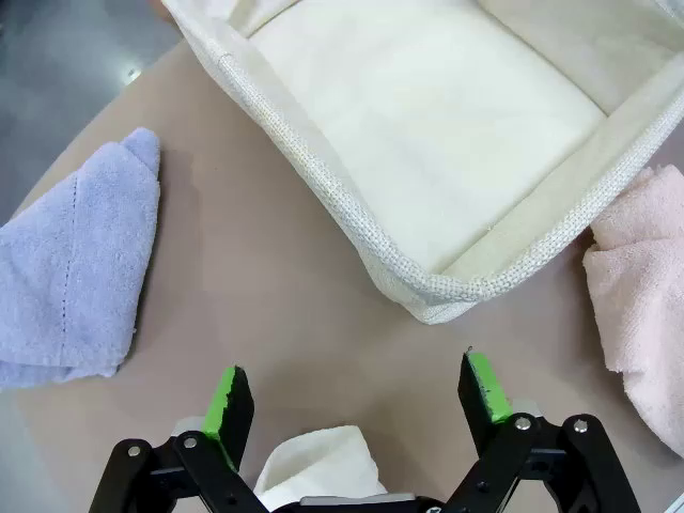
<question>From where this photo was taken, how far away is the blue folded towel at column 70, row 268?</question>
<answer>Its depth is about 0.207 m.</answer>
<question>From where this photo was taken, how far away is the surface at column 125, row 429?</question>
<answer>Its depth is about 0.263 m.</answer>
<question>From where this photo was taken, how far away is the surface at column 553, row 280?</question>
<answer>Its depth is about 0.229 m.</answer>
